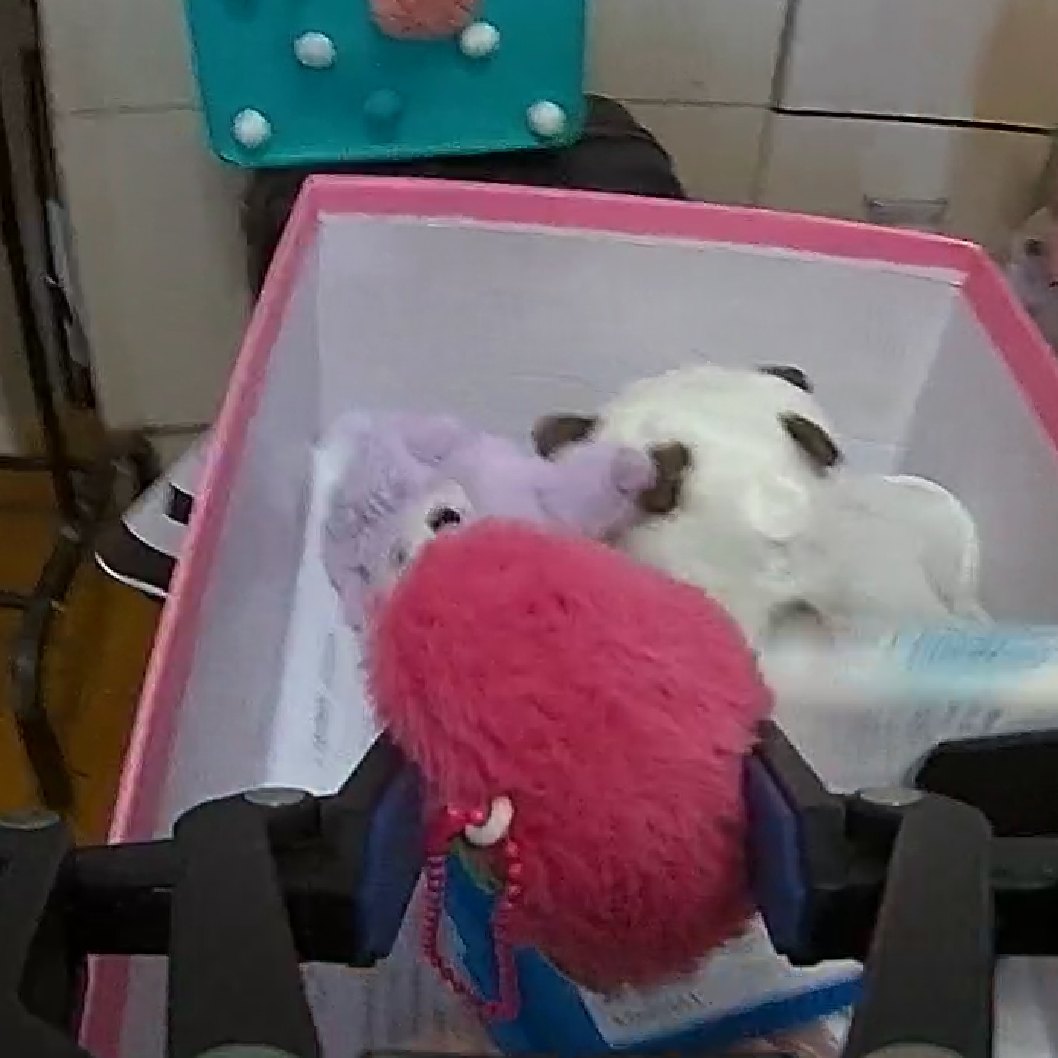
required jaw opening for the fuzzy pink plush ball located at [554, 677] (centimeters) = 4.2
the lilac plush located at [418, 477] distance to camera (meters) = 0.300
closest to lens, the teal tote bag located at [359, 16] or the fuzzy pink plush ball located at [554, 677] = fuzzy pink plush ball
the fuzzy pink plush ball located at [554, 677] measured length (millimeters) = 62
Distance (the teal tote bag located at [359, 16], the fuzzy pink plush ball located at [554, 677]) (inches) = 29.4
